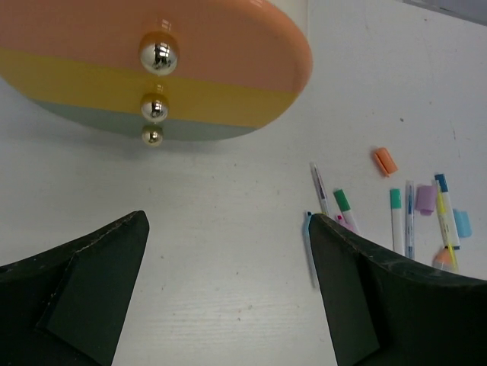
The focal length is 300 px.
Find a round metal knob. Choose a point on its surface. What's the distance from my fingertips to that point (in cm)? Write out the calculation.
Where the fingertips would meet: at (227, 219), depth ≈ 14.9 cm
Round metal knob: at (153, 137), depth ≈ 30.6 cm
Ahead = object depth - fingertip depth = 30.6 - 14.9 = 15.7 cm
Right of the fingertips ≈ -8.1 cm
Down from the fingertips ≈ -6.6 cm
Distance = √(ahead² + right² + down²) = √(15.7² + (-8.1)² + (-6.6)²) = 18.9 cm
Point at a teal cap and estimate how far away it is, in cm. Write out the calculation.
Location: (338, 194)
Edge pixels: (337, 191), (346, 210)
Size in the image = √((346 - 337)² + (210 - 191)²) = 21 px
Physical size ≈ 3.0 cm
Depth = focal length × physical size / size in the image = 300 × 3.0 / 21 = 42.9 cm
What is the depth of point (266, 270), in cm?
38.5
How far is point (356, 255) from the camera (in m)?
0.091
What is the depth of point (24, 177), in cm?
32.4
